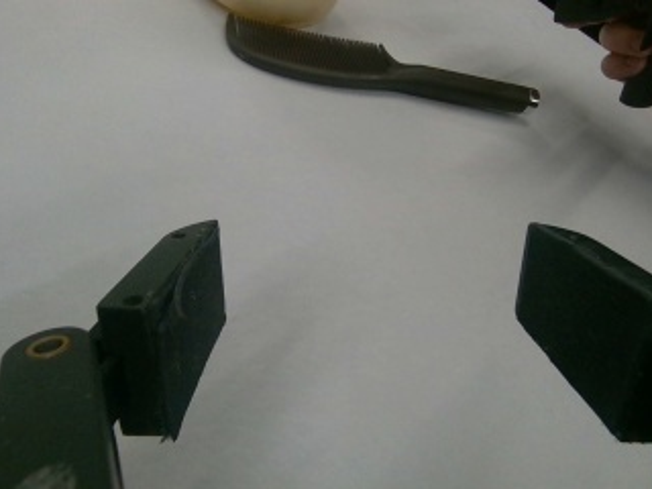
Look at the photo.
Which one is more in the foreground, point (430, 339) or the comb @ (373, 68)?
Point (430, 339).
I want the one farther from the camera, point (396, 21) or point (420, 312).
Point (396, 21).
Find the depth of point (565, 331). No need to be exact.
4 in.
